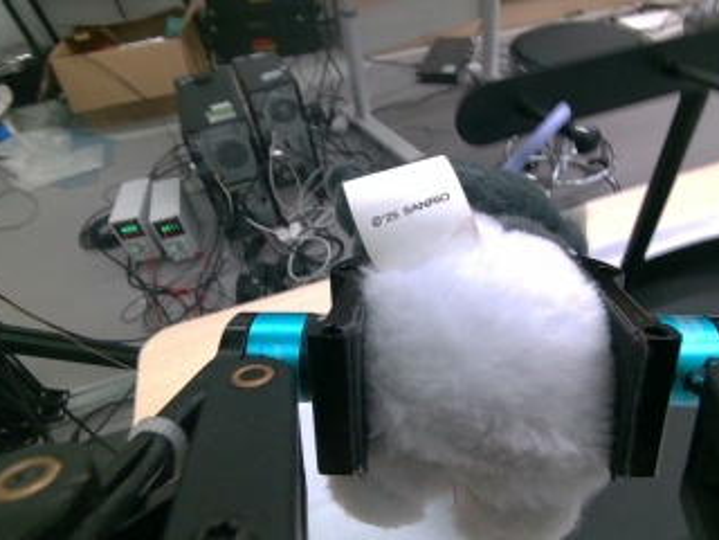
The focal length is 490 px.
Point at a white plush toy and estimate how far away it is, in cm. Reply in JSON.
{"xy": [488, 363], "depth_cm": 7.8}
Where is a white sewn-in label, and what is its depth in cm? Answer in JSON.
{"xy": [410, 208], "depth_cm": 9.2}
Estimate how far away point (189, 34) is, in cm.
205.7
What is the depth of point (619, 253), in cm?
40.1
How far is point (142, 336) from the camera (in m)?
1.24
